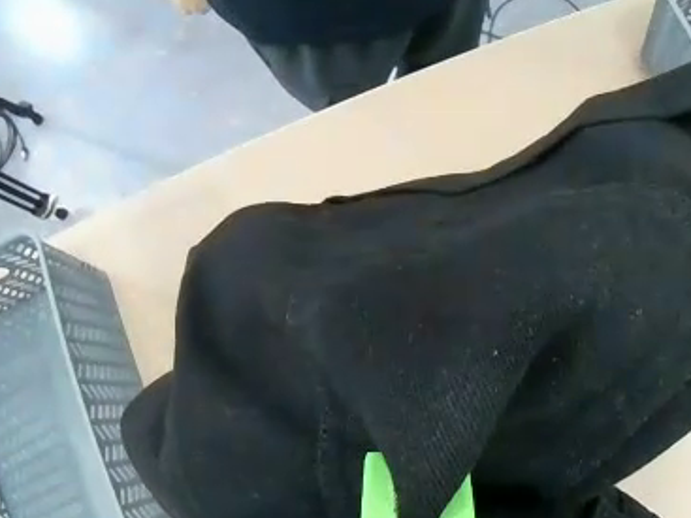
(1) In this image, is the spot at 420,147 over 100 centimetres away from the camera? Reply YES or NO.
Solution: NO.
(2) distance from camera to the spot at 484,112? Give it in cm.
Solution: 59.8
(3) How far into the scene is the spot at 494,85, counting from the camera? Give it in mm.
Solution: 601
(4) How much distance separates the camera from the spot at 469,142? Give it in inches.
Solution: 23.5
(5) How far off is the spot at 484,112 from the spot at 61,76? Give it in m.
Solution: 1.515
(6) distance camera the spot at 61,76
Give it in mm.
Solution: 1742
